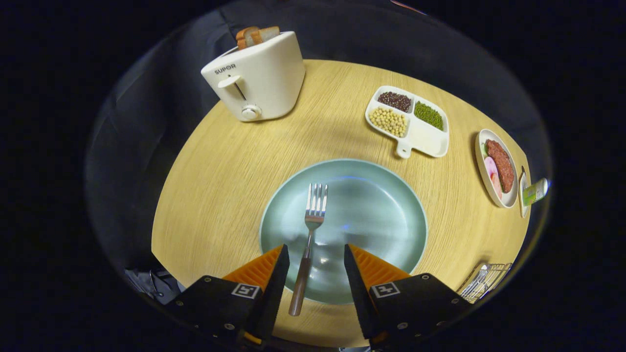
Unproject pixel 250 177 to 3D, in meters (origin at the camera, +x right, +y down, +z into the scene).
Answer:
(-0.110, -0.009, 0.245)

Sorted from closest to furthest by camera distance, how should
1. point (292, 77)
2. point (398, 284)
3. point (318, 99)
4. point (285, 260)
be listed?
point (398, 284) < point (285, 260) < point (292, 77) < point (318, 99)

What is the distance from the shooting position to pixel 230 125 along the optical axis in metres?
0.30

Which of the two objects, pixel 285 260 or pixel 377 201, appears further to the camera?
pixel 377 201

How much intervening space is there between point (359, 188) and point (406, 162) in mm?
100

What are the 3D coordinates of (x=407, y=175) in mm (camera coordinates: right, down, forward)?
(138, -12, 222)

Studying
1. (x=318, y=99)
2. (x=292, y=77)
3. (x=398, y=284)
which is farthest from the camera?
(x=318, y=99)

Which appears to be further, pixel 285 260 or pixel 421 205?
pixel 421 205

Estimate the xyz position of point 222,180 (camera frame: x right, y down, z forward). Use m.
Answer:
(-0.170, -0.004, 0.249)

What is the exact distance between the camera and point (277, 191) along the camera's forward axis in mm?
192

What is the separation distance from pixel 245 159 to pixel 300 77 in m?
0.23

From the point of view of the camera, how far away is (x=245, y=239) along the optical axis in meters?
0.21

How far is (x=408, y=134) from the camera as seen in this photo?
0.23 m

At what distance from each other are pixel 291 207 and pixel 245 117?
0.646 ft

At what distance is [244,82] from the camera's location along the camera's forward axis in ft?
0.55

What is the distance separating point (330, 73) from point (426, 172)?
0.38 meters

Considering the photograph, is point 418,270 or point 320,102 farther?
point 320,102

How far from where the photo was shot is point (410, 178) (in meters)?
0.22

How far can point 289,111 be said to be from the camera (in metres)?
0.29

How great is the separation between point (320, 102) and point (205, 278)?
13.97 inches

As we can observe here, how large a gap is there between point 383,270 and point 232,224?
0.730 ft

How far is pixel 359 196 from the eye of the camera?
21.0 cm

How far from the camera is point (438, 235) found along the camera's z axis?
0.18 m
